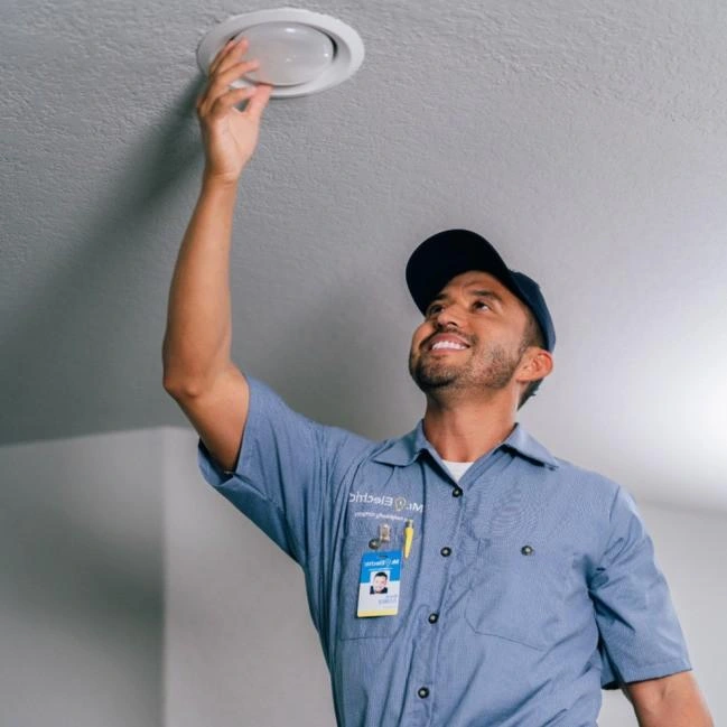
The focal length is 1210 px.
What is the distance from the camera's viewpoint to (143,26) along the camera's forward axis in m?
1.72

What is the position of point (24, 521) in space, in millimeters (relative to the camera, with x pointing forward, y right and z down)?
(3740, -1052, 490)

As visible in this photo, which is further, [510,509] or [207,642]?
[207,642]

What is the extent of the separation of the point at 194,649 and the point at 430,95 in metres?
2.14

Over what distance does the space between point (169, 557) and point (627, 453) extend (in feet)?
5.29

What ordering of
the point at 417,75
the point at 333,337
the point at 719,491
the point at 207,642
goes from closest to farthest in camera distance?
the point at 417,75 → the point at 333,337 → the point at 207,642 → the point at 719,491

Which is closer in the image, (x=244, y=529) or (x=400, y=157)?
(x=400, y=157)

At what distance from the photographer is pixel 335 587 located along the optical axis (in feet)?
6.74

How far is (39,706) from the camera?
353cm

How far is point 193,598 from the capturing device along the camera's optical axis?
360cm

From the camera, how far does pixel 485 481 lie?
2.13 m

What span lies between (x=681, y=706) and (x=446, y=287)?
0.89m

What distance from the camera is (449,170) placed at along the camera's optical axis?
219 cm

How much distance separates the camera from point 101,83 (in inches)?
73.2

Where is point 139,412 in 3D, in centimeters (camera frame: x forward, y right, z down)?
(353, -66, 14)

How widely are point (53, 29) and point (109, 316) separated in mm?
1181

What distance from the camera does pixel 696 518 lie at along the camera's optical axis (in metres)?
5.29

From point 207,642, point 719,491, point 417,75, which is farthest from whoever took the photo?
point 719,491

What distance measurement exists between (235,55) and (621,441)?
2554 mm

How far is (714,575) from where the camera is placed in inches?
209

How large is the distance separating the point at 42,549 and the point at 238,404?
6.16 ft

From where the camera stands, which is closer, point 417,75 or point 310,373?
point 417,75

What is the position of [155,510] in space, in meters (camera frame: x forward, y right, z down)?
(3.61, -0.62, 0.44)
